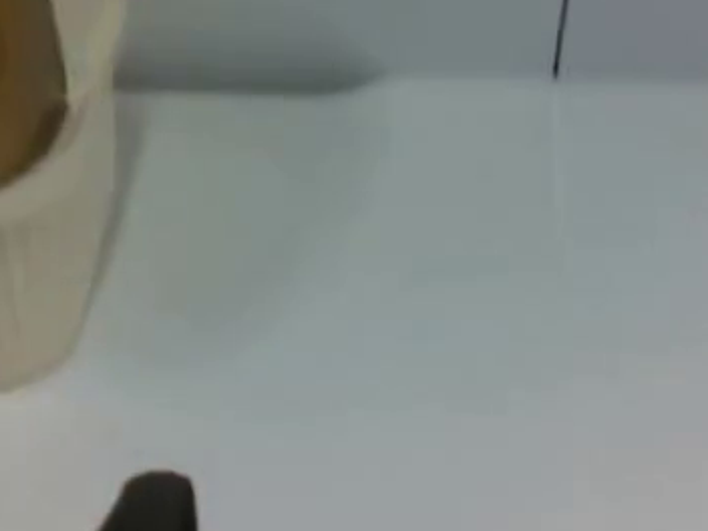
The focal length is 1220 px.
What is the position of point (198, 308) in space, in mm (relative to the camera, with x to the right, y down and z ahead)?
(-85, 24, 667)

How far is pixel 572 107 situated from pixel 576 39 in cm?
4.7

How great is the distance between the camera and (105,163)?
0.695 meters

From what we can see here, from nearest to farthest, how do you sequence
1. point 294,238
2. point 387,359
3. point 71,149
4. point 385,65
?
point 71,149 < point 387,359 < point 294,238 < point 385,65

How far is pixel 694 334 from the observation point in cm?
65.4

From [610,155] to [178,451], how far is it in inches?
13.80

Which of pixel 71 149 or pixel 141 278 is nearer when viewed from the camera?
pixel 71 149

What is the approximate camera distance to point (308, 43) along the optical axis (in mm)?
845

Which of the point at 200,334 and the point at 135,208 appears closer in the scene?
the point at 200,334

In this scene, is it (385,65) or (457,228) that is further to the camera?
(385,65)

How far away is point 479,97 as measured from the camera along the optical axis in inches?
33.05

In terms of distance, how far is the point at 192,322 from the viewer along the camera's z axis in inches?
25.94

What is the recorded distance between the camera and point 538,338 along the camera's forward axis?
65.1 cm

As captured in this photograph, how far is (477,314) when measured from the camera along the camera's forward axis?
0.666 meters

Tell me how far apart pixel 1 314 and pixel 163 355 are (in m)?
0.094

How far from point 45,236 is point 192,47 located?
313 mm

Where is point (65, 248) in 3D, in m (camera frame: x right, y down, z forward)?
(-0.143, -0.008, 0.599)

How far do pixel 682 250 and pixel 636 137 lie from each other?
0.116 metres

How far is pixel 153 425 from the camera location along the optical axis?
1.968ft

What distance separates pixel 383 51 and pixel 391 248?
0.195 m

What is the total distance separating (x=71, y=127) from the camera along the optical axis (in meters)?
0.586

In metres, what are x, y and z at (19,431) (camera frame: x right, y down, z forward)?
(-0.165, 0.082, 0.597)

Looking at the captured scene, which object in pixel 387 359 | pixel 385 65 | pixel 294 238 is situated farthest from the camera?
pixel 385 65
